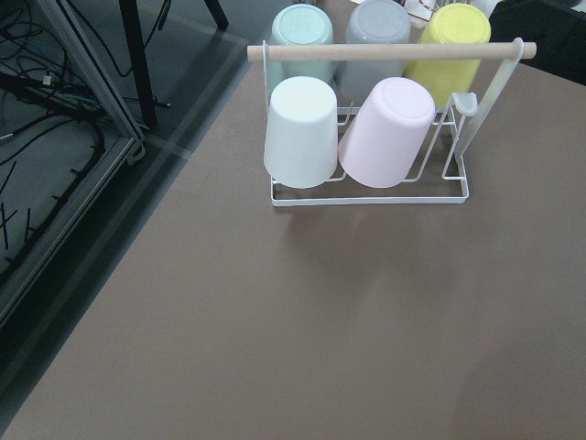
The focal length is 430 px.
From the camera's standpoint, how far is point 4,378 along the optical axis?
48.51 inches

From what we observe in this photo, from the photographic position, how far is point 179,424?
0.411 metres

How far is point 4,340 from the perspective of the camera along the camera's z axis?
127.5 cm

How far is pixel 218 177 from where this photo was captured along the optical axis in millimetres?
516

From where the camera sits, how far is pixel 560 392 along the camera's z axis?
41.8 cm

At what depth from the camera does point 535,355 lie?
43.2cm

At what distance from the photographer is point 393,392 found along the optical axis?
420 mm

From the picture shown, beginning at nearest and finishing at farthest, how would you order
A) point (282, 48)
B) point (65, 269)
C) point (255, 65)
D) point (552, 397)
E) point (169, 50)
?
point (282, 48) → point (552, 397) → point (255, 65) → point (65, 269) → point (169, 50)

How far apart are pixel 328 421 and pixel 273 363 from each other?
0.076 m

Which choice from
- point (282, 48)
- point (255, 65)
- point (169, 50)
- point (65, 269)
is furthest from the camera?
point (169, 50)

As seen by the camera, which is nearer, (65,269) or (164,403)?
(164,403)

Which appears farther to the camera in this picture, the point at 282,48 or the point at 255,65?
the point at 255,65

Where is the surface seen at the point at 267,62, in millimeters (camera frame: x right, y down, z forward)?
(-23, -140, 374)

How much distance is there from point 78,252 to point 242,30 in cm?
109.5

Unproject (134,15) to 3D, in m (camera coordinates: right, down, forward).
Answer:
(-0.471, -0.612, 1.255)

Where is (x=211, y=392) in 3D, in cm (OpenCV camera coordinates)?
(-8.2, 16.9, 42.2)

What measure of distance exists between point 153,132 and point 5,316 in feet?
2.522

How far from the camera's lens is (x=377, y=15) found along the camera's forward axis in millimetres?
399

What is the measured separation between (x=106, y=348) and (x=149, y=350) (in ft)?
0.146

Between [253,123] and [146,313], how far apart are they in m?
0.264

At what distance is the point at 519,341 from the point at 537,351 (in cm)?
1.9

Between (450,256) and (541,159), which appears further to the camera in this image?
(541,159)

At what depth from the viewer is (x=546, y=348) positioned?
43.5cm
